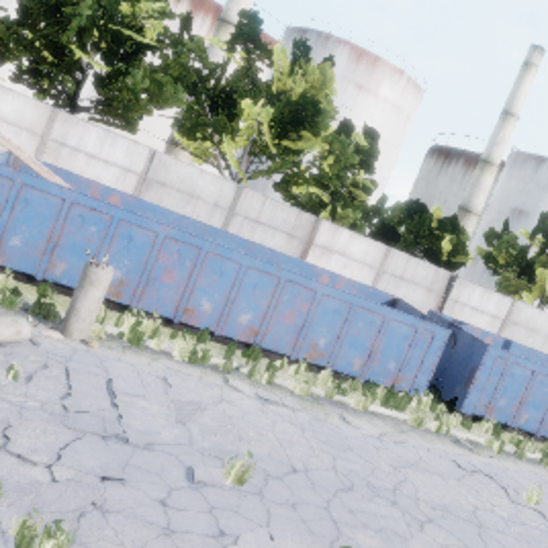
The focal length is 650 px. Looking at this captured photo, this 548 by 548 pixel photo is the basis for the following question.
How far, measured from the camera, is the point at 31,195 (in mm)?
15319

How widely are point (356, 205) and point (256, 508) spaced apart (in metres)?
23.8

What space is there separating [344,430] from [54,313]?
6.05 m

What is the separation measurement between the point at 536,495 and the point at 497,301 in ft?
41.2

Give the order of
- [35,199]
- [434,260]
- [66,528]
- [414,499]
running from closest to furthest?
1. [66,528]
2. [414,499]
3. [35,199]
4. [434,260]

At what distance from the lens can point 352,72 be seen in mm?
52229

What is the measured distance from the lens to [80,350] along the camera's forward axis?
1264 centimetres

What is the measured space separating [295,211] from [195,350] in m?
10.1

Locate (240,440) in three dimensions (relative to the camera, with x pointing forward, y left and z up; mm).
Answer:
(10922, 443, -2722)

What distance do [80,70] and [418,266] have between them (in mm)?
13344

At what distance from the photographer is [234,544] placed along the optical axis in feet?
25.4

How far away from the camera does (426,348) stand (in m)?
17.4

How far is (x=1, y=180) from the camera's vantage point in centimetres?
1519

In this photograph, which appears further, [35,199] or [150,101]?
[150,101]

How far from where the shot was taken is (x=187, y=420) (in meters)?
11.0

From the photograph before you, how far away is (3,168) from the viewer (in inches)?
595

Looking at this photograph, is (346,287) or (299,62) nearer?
(346,287)

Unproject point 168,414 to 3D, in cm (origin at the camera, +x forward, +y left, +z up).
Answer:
(1105, 156, -227)

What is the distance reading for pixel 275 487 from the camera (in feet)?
31.5

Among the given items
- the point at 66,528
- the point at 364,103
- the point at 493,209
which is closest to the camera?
the point at 66,528

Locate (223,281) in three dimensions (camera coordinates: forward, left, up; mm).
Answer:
(16249, 1022, -194)

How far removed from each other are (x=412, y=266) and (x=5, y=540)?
1951cm

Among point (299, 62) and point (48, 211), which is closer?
point (48, 211)
